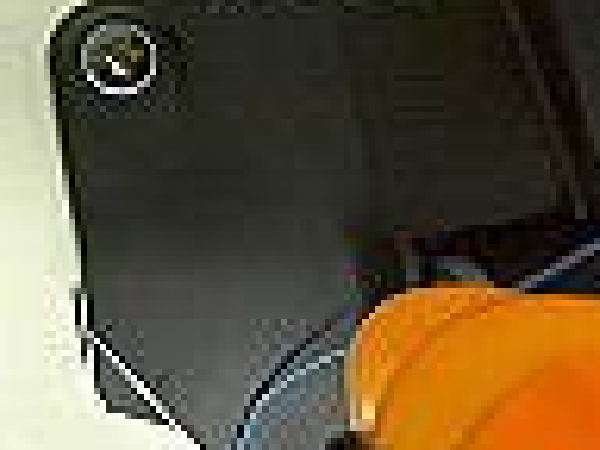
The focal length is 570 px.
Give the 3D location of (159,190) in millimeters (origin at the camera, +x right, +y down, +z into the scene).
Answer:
(-103, -25, 411)

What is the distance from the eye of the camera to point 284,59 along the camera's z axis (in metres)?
0.441

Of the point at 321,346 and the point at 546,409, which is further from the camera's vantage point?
the point at 321,346

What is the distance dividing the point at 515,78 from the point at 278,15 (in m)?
0.223

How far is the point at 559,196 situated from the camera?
49.3cm

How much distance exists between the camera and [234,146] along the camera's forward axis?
1.394 feet

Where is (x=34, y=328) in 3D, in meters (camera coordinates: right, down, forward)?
(-0.319, 0.124, 0.667)

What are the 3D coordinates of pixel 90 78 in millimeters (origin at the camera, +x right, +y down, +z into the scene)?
(-154, -108, 406)

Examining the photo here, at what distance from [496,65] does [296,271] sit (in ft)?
0.887

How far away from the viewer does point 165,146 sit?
416 millimetres

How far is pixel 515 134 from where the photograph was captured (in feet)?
1.649

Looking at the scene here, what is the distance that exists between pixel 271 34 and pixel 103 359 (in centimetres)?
27.9

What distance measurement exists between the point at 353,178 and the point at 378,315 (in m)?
0.242

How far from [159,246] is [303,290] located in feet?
0.357

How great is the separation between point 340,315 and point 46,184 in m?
0.436

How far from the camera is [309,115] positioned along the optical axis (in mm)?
437

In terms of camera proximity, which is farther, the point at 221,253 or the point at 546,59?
the point at 546,59

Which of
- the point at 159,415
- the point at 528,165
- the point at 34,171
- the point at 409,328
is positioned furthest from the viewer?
the point at 34,171

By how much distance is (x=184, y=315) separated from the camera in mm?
401

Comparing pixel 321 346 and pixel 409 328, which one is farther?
pixel 321 346

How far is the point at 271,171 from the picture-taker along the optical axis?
0.426 metres

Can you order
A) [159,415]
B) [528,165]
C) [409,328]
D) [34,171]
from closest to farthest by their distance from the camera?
[409,328], [159,415], [528,165], [34,171]

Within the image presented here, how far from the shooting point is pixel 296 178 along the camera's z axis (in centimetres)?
42.8
